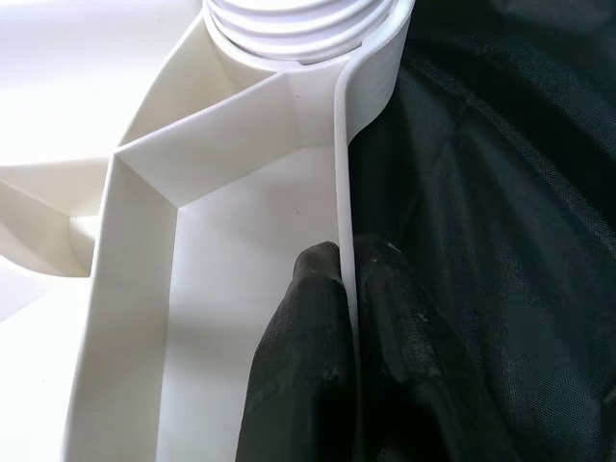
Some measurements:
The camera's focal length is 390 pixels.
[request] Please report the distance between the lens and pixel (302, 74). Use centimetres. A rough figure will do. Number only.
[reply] 12
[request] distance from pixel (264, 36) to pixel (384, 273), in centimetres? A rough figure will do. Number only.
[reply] 8
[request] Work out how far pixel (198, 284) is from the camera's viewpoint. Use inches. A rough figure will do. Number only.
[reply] 5
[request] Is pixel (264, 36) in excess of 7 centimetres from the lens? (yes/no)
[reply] yes
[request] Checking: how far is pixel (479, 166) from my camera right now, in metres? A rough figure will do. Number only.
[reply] 0.13
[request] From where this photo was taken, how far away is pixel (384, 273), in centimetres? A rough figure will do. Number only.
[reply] 7
